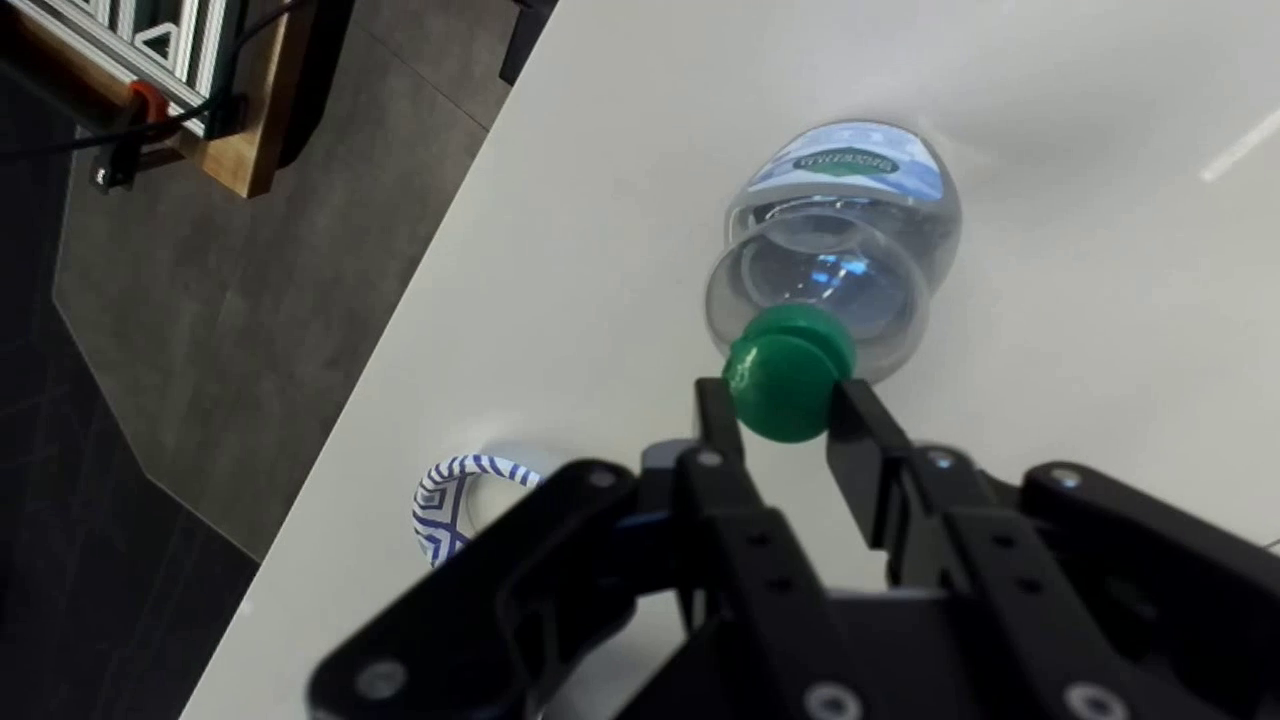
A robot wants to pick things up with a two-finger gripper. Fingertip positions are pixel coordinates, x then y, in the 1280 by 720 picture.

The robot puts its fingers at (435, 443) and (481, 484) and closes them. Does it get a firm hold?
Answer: Yes

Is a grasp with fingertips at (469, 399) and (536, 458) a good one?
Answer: No

